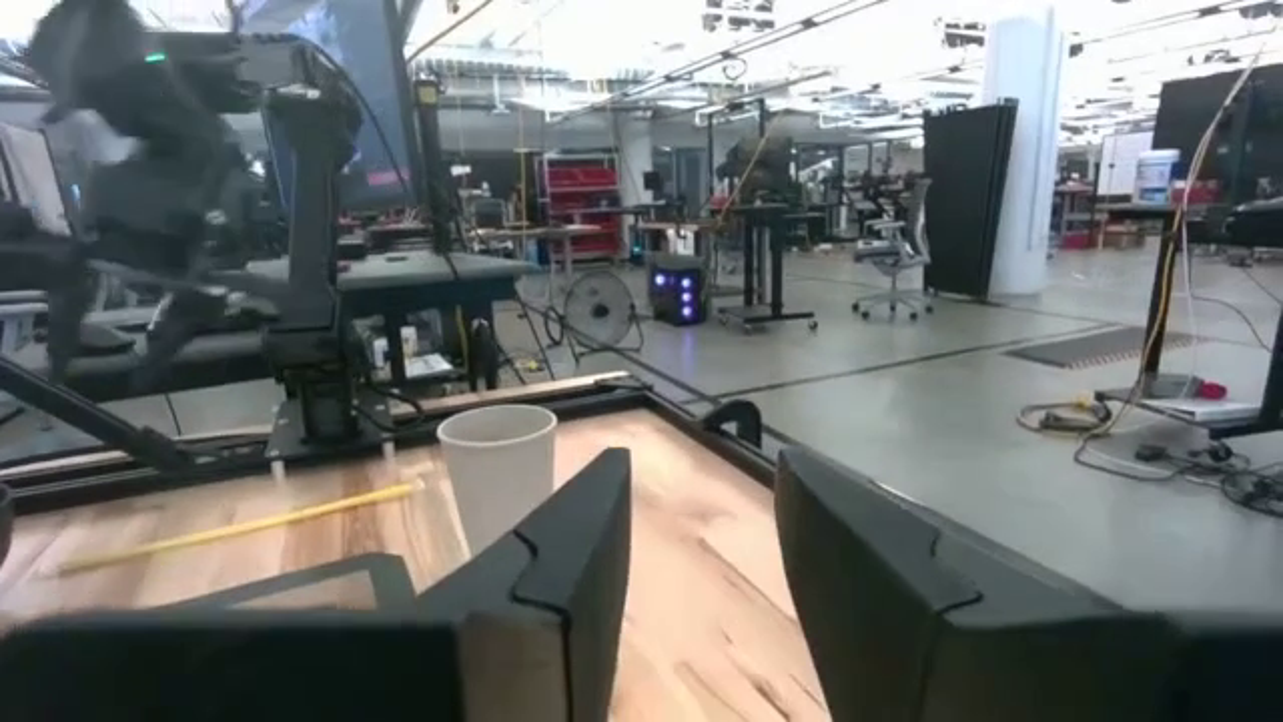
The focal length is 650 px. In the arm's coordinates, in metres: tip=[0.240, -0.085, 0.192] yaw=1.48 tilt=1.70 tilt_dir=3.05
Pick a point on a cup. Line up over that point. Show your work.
Cup: pixel (498, 472)
Where the gripper would land: below the image
Offset right in the image ≈ -0.111 m
Offset up in the image ≈ 0.294 m
Image right, in the arm's axes = (cos(yaw), sin(yaw)) = (cos(1.48), sin(1.48)) = (0.091, 0.996)
Image up, in the arm's axes = (-sin(yaw), cos(yaw)) = (-0.996, 0.091)
Move = offset right × image right + offset up × image up = -0.111 × (0.091, 0.996) + 0.294 × (-0.996, 0.091) = (-0.303, -0.084) m
Goal = tip + move = (0.240, -0.085) + (-0.303, -0.084) = (-0.063, -0.169) m
Distance to move = √((-0.303)² + (-0.084)²) = 0.314 m
Lined up to begin with (within 0.02 m)? 0.314 ≥ 0.02, so no
